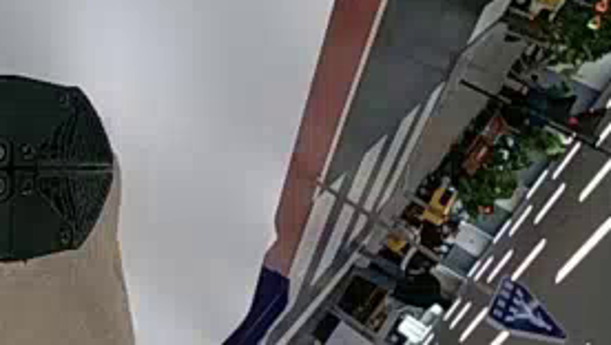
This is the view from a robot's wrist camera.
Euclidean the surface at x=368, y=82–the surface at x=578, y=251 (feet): 14.7
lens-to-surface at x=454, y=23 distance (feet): 16.1
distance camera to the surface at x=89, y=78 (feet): 1.0
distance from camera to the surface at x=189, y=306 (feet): 2.2
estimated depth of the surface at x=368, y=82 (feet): 11.8
